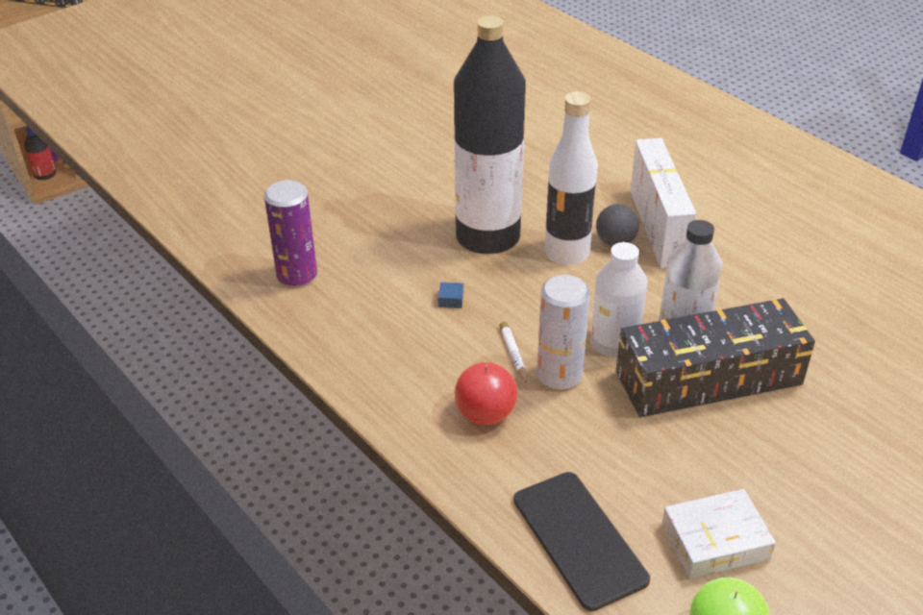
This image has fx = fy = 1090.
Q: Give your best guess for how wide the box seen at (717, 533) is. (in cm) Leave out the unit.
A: 9
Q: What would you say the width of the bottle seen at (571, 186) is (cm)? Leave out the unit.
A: 6
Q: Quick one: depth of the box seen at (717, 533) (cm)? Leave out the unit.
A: 106
